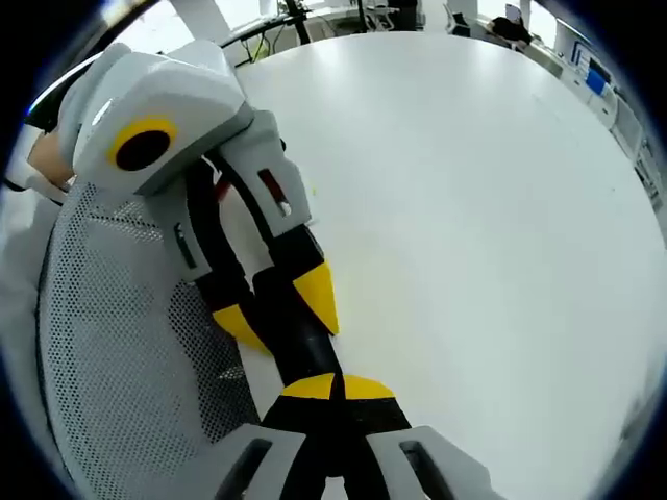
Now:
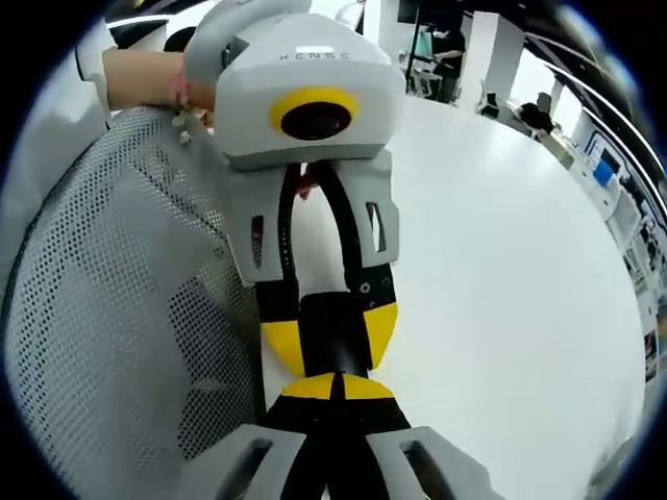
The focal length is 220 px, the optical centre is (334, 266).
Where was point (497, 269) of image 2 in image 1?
[491, 195]
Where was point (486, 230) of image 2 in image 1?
[471, 153]
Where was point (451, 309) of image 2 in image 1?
[436, 253]
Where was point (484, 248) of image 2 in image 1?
[471, 174]
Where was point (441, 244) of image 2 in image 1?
[416, 179]
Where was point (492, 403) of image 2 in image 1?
[500, 358]
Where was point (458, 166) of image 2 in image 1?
[429, 90]
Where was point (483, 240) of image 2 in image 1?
[469, 164]
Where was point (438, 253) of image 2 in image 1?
[413, 190]
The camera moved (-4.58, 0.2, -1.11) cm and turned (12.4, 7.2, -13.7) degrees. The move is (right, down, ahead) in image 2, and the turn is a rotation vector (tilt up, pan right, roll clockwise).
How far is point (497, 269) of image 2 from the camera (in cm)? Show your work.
In image 1: (491, 195)
Lens distortion: too large to triangulate
Depth by eye ≈ 18.2 cm
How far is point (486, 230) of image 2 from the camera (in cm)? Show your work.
In image 1: (471, 153)
Lens distortion: too large to triangulate
Depth by eye ≈ 20.9 cm
